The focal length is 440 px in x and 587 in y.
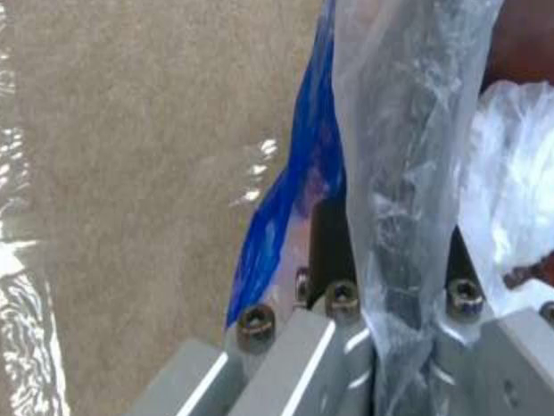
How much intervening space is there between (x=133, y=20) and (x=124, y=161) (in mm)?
103

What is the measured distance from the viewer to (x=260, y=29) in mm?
451

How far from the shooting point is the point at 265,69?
0.45 metres

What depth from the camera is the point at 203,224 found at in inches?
16.67

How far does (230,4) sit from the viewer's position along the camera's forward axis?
1.471 feet

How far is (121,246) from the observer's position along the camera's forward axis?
0.41 meters

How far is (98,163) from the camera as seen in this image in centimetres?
41.5

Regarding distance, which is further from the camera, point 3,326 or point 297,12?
point 297,12

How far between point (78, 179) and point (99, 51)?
92mm

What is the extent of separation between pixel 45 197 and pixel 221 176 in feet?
0.49

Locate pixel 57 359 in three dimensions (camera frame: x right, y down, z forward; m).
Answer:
(-0.183, 0.095, 0.395)

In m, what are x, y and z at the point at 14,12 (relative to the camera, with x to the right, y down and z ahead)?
(-0.233, -0.132, 0.419)

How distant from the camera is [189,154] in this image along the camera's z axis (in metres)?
0.43

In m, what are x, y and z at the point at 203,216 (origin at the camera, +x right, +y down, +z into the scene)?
(-0.067, 0.006, 0.424)

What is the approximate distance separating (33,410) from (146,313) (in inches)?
4.00

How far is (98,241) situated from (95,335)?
0.200ft

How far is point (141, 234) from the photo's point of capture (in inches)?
16.34

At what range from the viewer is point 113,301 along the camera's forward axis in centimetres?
40.6

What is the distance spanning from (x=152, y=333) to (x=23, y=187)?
0.14 m
